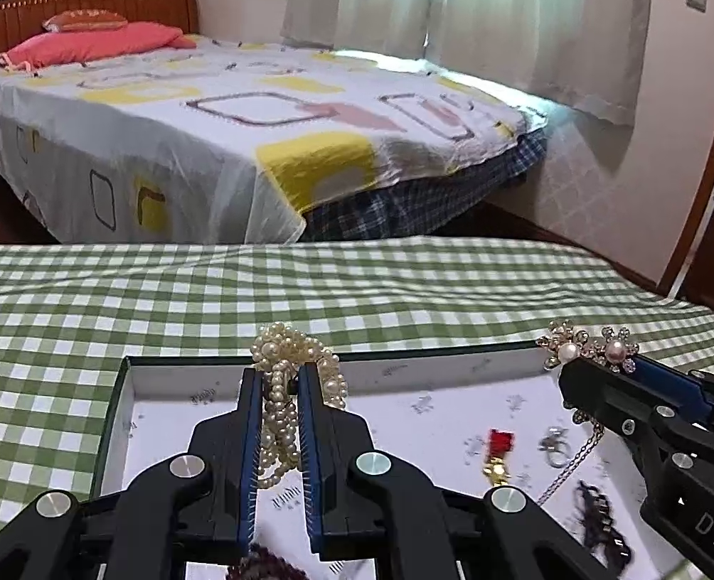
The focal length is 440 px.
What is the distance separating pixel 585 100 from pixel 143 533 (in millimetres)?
1755

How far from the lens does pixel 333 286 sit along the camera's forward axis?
16.61 inches

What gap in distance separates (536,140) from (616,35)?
53.9 centimetres

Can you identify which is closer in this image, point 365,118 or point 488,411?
point 488,411

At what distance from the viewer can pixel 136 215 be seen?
646 millimetres

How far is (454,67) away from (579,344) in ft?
5.66

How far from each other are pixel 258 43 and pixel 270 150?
2.06 m

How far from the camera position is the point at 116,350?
0.29m

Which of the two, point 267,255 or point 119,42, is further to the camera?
point 119,42

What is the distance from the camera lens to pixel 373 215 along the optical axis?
672 millimetres

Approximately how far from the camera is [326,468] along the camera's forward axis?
0.268ft

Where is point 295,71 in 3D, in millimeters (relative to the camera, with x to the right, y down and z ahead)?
(-166, -655, 1185)

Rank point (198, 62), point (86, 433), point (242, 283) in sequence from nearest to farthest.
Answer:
point (86, 433) → point (242, 283) → point (198, 62)

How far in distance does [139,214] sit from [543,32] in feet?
4.90

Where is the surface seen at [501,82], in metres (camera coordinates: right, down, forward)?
(0.585, -0.779, 1.489)

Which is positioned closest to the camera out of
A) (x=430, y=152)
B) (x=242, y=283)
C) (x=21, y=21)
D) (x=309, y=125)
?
(x=242, y=283)

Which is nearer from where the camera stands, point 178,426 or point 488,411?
point 178,426

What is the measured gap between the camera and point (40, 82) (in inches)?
37.52

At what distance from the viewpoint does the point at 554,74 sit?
1386 mm

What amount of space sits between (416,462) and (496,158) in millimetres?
1125

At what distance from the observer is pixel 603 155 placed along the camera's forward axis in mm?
1466

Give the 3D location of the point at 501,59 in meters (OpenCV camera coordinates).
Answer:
(0.587, -0.862, 1.445)

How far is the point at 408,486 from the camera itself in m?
0.07
